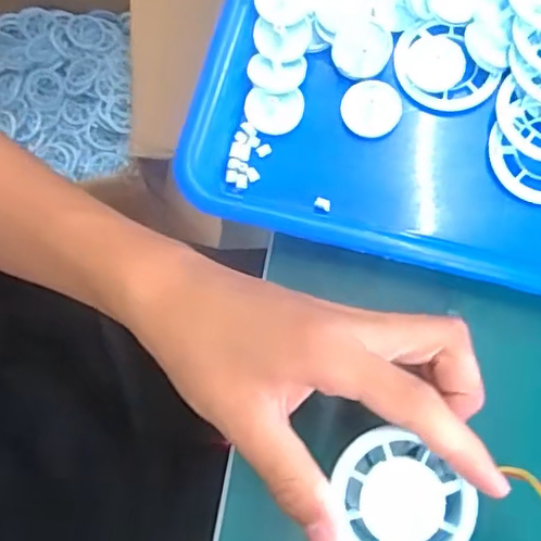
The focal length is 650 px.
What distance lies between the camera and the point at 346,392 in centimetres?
25.8

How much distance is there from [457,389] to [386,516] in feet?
0.191

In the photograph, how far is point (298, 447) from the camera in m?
0.266

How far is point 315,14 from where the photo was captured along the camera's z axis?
34.3 centimetres

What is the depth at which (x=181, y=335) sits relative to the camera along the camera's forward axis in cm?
27.9

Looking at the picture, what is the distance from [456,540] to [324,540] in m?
0.053

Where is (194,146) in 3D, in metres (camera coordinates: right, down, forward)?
(-0.037, -0.063, 0.332)

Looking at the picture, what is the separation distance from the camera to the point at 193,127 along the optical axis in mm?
332

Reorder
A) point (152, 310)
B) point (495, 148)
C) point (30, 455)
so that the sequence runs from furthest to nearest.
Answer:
point (30, 455) → point (495, 148) → point (152, 310)

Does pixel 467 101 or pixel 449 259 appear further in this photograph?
pixel 467 101

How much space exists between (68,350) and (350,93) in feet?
0.824

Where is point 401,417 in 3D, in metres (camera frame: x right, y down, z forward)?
(0.051, 0.056, 0.252)

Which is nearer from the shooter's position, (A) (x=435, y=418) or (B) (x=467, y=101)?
(A) (x=435, y=418)

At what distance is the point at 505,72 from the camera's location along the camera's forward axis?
0.328 meters

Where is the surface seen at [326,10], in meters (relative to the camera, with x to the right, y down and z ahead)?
(0.031, -0.140, 0.341)

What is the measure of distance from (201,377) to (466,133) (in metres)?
0.188

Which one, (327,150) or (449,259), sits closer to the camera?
(449,259)

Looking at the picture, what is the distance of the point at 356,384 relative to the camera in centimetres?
25.5

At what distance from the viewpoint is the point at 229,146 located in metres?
0.349

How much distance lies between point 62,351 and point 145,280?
17.8 centimetres

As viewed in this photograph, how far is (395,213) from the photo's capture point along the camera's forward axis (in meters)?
0.334

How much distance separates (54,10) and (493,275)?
36.62 inches

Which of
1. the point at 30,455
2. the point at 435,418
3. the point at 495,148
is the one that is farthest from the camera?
the point at 30,455
